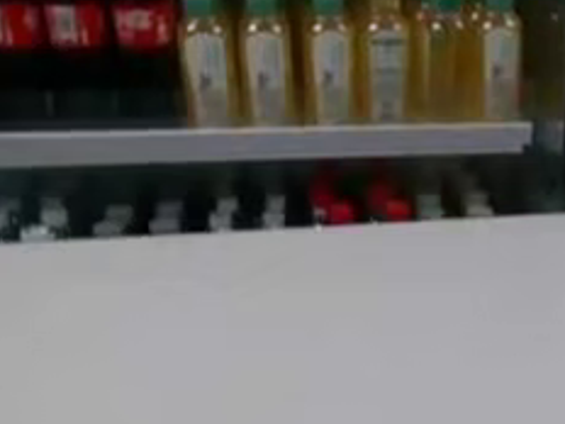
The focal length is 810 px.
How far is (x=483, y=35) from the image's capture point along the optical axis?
1012 millimetres

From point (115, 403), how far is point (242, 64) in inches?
28.30

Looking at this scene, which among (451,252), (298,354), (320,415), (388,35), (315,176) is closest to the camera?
(320,415)

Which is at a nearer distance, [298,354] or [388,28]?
[298,354]

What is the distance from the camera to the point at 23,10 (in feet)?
3.283

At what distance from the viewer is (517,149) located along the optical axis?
103.6cm

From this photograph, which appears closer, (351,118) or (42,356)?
(42,356)

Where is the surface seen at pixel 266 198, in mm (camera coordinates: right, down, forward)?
(-17, -18, 1209)

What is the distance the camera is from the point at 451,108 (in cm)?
104.8

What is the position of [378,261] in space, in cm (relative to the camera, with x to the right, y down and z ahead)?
(5.9, 3.0, 48.6)

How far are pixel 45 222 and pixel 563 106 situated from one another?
68.3 centimetres

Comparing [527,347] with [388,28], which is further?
[388,28]

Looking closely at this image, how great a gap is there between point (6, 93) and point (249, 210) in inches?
13.21

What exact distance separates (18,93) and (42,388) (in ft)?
2.356

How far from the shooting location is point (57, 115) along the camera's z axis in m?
1.047

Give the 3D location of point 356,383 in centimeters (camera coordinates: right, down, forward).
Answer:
(3.4, 7.9, 36.6)

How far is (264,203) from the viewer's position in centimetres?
121.2

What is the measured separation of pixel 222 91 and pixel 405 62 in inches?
8.92

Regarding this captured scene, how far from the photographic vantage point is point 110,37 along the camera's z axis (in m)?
1.023

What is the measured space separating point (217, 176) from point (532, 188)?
478 millimetres

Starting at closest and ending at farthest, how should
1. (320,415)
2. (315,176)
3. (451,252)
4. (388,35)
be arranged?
(320,415)
(451,252)
(388,35)
(315,176)

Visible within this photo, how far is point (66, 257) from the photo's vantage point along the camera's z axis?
1.686ft

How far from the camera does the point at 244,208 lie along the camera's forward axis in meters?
1.205
